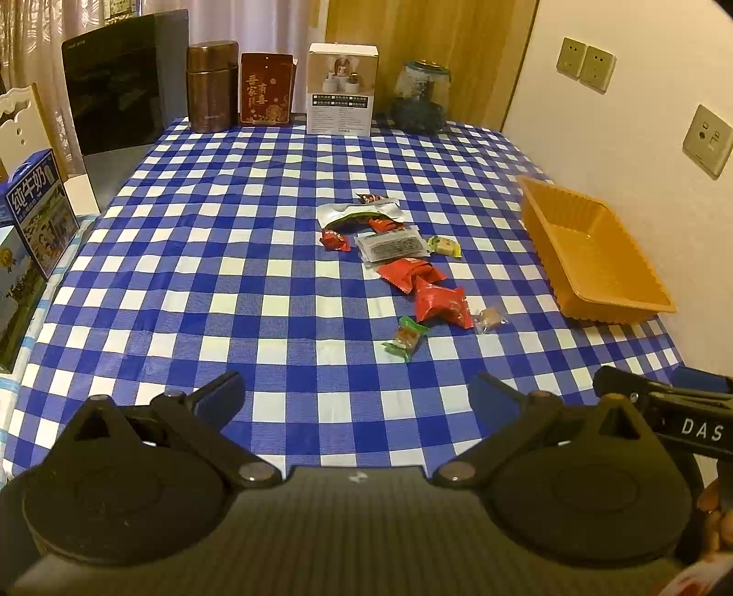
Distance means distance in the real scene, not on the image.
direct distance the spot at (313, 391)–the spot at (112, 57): 952 millimeters
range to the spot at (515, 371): 318 millimeters
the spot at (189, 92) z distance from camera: 560 millimeters
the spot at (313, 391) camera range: 285 millimeters
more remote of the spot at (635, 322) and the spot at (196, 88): The spot at (196, 88)
